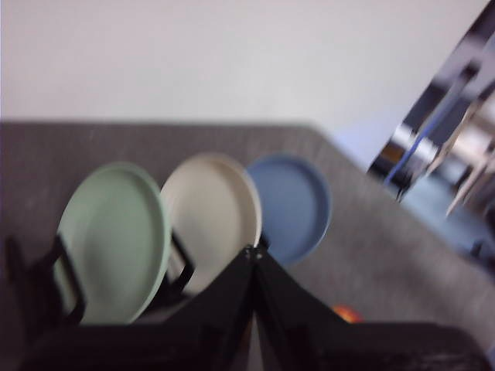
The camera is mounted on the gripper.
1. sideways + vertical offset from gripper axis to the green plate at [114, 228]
Left 177 mm and down 136 mm.
